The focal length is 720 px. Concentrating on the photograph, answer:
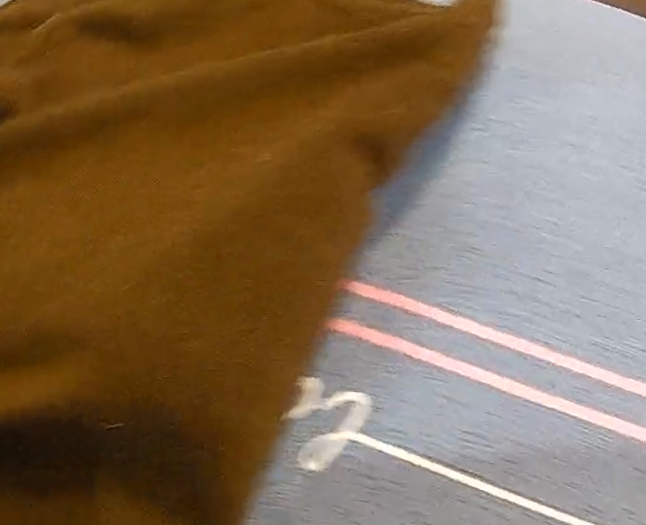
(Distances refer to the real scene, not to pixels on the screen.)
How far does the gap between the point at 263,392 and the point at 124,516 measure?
0.155ft

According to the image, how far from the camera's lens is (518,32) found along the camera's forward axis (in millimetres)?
288

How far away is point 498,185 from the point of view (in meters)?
0.236

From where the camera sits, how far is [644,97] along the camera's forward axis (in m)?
0.264

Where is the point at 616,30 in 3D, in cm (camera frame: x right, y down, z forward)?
(13.3, -10.4, 28.9)

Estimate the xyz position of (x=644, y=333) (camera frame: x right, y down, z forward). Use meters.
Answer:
(0.097, 0.017, 0.200)

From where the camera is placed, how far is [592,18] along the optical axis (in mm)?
293

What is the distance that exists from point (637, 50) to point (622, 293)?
0.430 ft

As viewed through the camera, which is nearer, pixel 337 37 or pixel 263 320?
pixel 263 320

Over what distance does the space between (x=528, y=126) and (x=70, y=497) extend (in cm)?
19.7

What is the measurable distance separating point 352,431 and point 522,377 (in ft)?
0.164

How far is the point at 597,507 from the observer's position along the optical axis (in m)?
0.170

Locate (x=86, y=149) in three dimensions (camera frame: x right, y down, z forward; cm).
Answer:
(-7.6, -3.9, 22.7)

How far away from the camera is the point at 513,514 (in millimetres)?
170

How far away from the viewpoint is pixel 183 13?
0.874ft

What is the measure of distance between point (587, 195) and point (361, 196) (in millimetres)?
80

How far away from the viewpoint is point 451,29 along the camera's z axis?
0.843 feet

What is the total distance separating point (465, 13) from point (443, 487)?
0.584 feet

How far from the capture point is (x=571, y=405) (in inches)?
7.38
